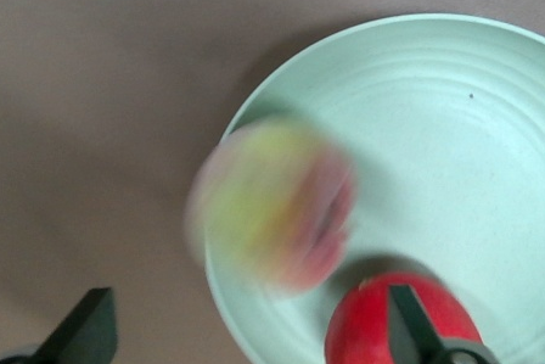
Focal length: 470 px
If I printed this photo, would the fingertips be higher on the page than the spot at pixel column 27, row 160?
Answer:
no
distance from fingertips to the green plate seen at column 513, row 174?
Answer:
14.9 cm
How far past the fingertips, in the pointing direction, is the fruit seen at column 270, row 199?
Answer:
5.1 cm
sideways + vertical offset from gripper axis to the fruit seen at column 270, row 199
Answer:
right 0.6 cm, up 2.1 cm
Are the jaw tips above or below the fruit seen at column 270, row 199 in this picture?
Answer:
below
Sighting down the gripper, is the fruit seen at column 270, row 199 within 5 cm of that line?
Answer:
yes
